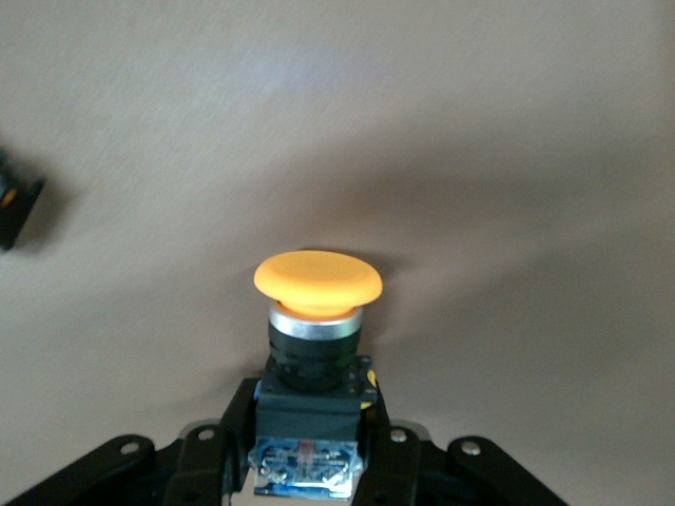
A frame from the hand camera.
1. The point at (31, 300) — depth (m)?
0.162 meters from the camera.
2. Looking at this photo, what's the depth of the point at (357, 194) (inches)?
It's roughly 5.9 inches from the lens.
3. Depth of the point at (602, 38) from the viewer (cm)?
Somewhere near 13.6 centimeters.
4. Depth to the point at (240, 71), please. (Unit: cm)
Close to 13.9 centimeters.
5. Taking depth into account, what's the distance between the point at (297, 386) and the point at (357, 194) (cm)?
Best guess: 7.0 centimeters.
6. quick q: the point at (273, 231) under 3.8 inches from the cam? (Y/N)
N
